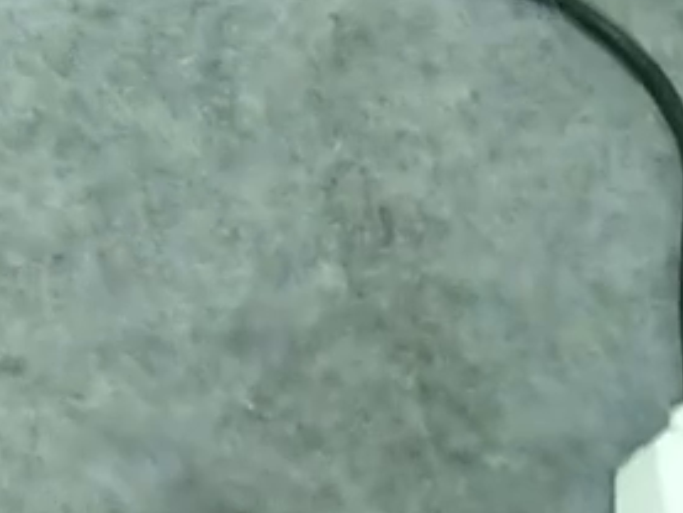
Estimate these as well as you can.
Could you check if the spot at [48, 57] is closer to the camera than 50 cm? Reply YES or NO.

YES.

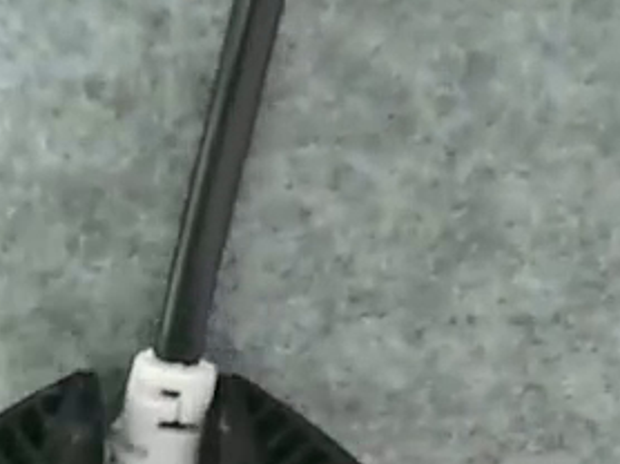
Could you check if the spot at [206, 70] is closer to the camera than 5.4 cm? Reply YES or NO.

NO.

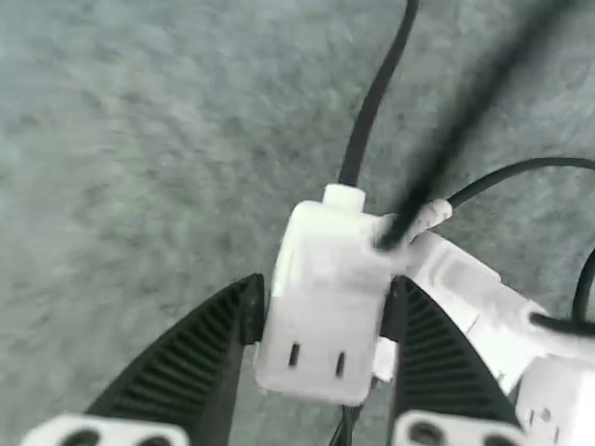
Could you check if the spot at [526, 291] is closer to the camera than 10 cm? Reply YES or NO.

NO.

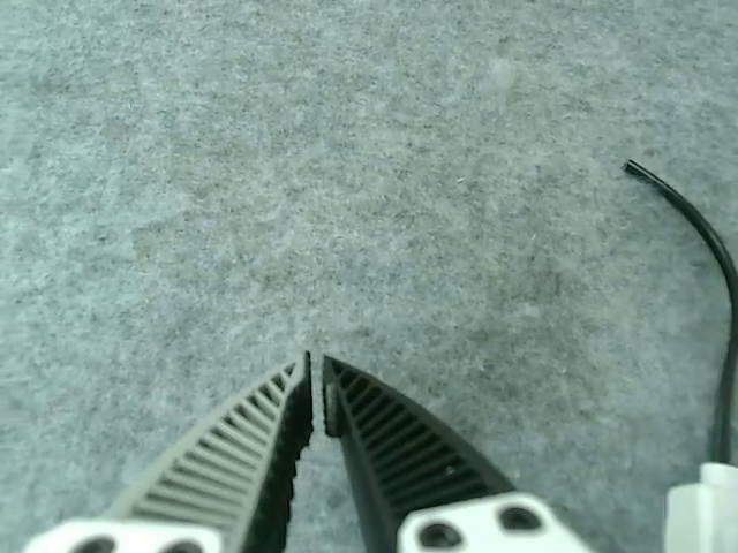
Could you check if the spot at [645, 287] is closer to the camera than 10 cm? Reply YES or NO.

NO.

